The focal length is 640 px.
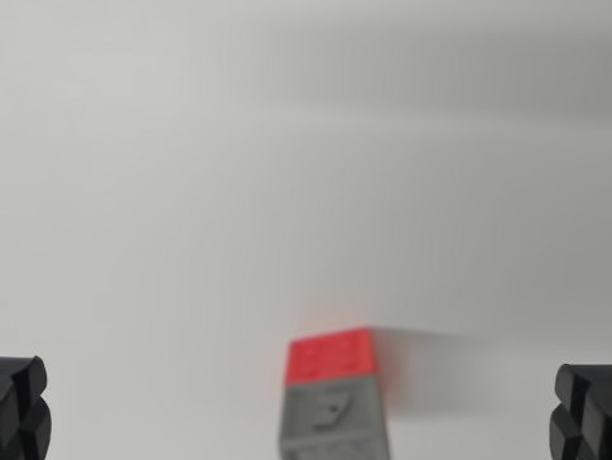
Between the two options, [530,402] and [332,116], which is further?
[530,402]

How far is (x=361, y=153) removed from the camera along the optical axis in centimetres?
38.5

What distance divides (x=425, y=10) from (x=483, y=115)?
2.74 inches

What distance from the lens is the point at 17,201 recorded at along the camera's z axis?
1.331ft

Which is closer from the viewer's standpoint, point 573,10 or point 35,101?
point 573,10

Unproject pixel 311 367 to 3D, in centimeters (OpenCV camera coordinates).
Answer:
(0.3, 8.3, 39.2)

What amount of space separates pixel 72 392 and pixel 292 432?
18.9 centimetres

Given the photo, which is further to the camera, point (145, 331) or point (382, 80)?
point (145, 331)

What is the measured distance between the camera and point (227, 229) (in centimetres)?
40.4

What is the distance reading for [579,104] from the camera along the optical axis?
37.1 cm

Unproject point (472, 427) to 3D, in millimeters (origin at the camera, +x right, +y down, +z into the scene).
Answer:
(113, 134, 440)

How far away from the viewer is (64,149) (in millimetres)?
394

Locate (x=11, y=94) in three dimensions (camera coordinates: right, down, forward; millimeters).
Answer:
(-176, -81, 385)

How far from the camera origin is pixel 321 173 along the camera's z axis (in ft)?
1.281

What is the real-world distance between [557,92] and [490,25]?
0.056 meters

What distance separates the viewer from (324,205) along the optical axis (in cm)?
39.6

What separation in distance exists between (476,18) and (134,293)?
27.1 centimetres

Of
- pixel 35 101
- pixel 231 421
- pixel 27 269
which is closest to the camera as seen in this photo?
pixel 35 101

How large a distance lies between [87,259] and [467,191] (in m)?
0.244

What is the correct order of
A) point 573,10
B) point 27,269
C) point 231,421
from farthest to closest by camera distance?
1. point 231,421
2. point 27,269
3. point 573,10

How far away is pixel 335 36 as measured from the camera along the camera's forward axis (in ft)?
1.199

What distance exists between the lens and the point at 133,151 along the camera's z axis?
392 millimetres

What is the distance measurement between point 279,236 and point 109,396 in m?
0.166
